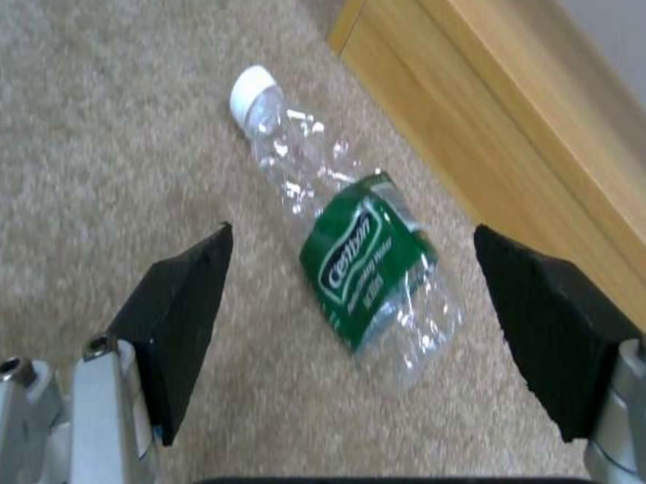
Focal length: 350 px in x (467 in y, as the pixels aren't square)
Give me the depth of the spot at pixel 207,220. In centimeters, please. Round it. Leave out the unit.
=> 20
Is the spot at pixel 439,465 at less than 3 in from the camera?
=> no
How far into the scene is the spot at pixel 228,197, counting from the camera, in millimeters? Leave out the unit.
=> 211
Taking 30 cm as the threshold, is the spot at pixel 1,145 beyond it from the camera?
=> no
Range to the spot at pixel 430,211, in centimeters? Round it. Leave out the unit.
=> 31
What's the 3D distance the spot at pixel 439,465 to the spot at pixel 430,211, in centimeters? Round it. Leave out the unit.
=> 16
